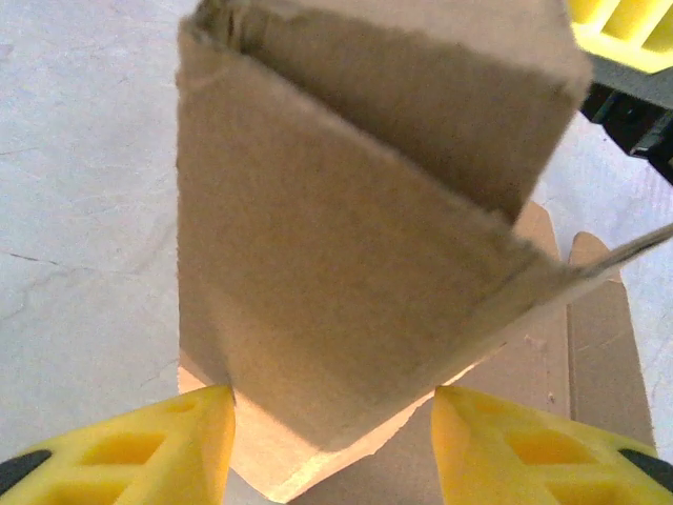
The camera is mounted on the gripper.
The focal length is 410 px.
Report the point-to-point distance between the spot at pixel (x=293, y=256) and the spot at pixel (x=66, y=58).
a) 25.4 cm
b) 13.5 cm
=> a) 25.4 cm
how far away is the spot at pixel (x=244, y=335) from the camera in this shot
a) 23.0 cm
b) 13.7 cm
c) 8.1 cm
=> c) 8.1 cm
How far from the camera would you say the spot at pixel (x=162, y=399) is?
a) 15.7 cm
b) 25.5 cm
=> a) 15.7 cm
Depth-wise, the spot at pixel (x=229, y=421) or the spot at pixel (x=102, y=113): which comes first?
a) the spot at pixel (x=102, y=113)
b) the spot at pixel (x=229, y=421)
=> b) the spot at pixel (x=229, y=421)
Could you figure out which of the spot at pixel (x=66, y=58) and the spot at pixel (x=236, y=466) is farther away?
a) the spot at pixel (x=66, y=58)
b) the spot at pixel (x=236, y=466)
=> a) the spot at pixel (x=66, y=58)
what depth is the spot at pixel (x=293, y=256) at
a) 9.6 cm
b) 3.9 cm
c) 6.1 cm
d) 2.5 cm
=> c) 6.1 cm
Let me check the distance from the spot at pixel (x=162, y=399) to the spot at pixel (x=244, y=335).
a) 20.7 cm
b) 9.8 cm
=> b) 9.8 cm
